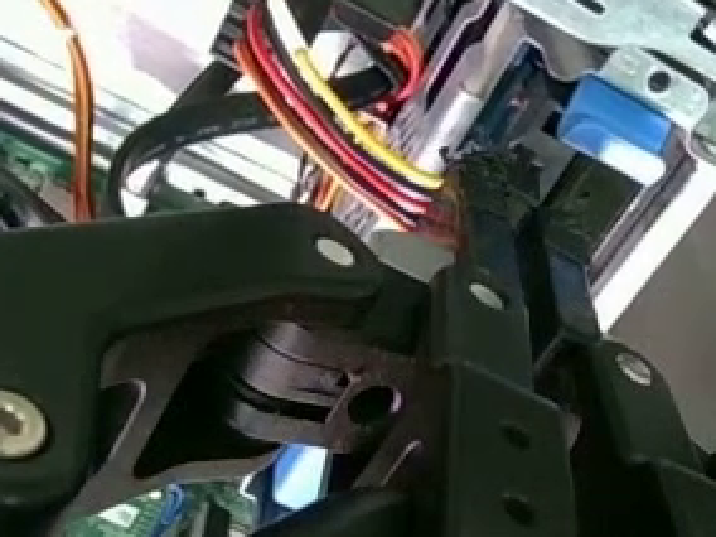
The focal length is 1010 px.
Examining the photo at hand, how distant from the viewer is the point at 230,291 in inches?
3.86

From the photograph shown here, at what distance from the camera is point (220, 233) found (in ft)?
0.346

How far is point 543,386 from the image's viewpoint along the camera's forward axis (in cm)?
13.0

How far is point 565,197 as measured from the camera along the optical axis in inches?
6.37

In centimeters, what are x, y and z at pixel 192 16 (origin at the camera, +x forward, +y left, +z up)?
(30.6, 4.9, 7.5)

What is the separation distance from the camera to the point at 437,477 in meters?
0.083

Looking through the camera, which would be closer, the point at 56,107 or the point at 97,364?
the point at 97,364

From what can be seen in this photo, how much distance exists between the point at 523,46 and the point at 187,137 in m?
0.115

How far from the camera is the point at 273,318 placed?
0.104 metres

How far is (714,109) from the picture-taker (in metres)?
0.149

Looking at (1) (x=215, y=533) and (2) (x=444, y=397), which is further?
(1) (x=215, y=533)

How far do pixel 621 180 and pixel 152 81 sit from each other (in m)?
0.195

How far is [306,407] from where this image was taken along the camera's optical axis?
11.2cm

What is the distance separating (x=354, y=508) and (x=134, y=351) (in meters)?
0.024

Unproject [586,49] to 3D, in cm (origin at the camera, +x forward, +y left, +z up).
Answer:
(14.7, -3.4, 3.2)

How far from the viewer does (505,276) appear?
12.4 centimetres

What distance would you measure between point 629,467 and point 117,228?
5.8 centimetres

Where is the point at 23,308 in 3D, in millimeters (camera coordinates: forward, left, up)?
(83, 27, -3)

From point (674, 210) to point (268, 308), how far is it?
8.5cm

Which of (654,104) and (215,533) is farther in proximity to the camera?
(215,533)

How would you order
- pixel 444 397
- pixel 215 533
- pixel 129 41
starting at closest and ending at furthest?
pixel 444 397 < pixel 129 41 < pixel 215 533

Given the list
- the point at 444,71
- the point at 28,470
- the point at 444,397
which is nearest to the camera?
the point at 28,470

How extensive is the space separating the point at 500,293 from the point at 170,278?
4.3 centimetres
